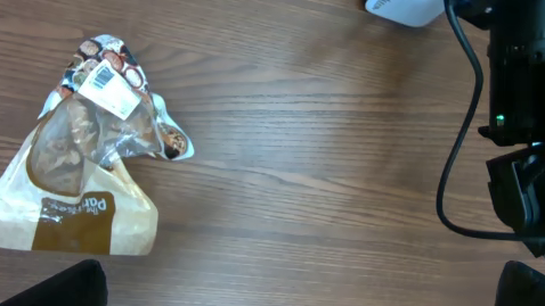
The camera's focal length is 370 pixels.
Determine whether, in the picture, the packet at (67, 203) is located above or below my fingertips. above
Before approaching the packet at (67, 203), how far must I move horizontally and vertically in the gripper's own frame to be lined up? 0.213 m to the left; 0.122 m down
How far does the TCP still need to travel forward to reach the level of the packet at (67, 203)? 0.216 m
